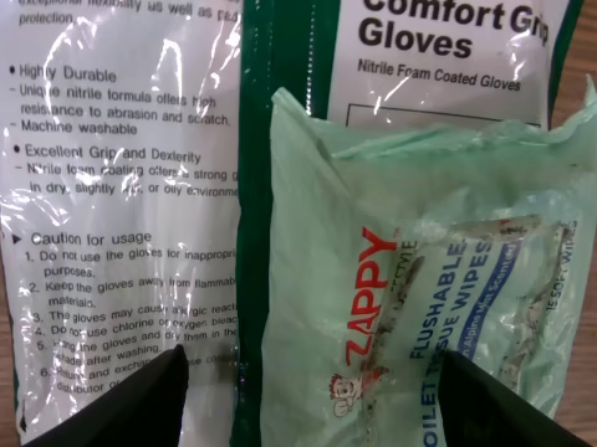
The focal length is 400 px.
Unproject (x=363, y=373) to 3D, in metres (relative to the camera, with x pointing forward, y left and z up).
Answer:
(0.096, -0.016, -0.036)

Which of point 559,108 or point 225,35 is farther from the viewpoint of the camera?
point 559,108

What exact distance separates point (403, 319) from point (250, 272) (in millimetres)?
39

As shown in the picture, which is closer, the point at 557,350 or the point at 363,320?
the point at 363,320

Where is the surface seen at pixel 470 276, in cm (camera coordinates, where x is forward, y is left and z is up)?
(9.2, -4.0, -1.2)

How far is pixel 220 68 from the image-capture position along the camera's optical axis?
0.306 ft

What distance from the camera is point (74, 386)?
3.87 inches

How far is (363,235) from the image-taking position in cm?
8.6

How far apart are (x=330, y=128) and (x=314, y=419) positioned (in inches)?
2.77

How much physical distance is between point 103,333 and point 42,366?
0.017 m

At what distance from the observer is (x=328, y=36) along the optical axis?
9.7cm

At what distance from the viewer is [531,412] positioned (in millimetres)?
63

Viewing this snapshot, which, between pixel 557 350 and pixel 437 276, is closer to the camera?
pixel 437 276

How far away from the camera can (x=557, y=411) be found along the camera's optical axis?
0.137 metres

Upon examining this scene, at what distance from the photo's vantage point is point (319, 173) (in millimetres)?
87

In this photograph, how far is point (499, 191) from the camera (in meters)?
0.093

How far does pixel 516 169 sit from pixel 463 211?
1.9cm

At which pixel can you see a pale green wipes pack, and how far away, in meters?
(442, 286), 0.091 meters
